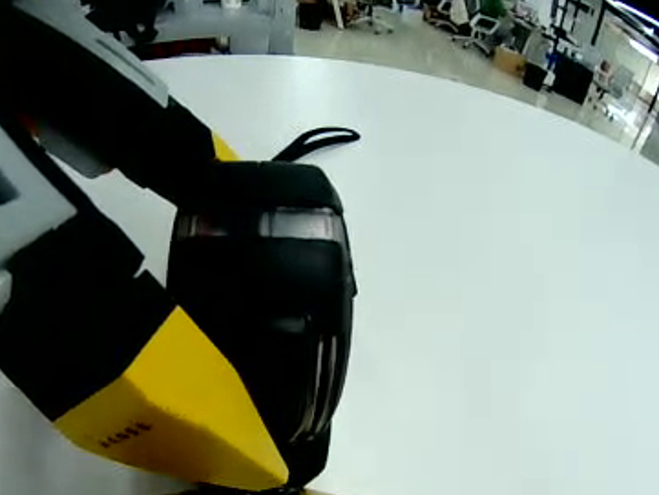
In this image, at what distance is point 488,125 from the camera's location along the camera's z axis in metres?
0.393

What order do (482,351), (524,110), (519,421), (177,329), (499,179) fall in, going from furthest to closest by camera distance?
(524,110) > (499,179) > (482,351) > (519,421) > (177,329)

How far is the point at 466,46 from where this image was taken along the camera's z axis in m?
4.464

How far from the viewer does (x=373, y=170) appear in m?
0.271

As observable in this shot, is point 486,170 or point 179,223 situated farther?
point 486,170

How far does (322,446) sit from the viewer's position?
3.98 inches

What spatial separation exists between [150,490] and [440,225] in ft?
0.697

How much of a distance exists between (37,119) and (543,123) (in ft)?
1.822

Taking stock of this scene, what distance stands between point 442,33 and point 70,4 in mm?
5648

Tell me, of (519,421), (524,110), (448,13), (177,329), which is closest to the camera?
(177,329)

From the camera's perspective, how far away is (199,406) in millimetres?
55

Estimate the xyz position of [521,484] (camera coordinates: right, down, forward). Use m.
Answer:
(0.090, 0.095, 0.131)

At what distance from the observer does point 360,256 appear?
207 mm

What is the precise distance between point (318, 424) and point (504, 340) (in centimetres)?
13.5

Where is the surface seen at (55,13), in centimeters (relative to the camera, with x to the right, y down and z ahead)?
(-7.4, -7.6, 8.0)

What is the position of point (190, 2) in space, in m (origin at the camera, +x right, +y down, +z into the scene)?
(-0.321, -0.678, 0.850)

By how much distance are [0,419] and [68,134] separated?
0.396 ft

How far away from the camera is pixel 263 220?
0.279 feet

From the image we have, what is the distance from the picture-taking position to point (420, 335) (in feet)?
0.580

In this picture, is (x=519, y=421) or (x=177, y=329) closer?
(x=177, y=329)

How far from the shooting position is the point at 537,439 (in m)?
0.147

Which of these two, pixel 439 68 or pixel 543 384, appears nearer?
pixel 543 384

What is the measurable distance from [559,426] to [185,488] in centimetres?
17.3
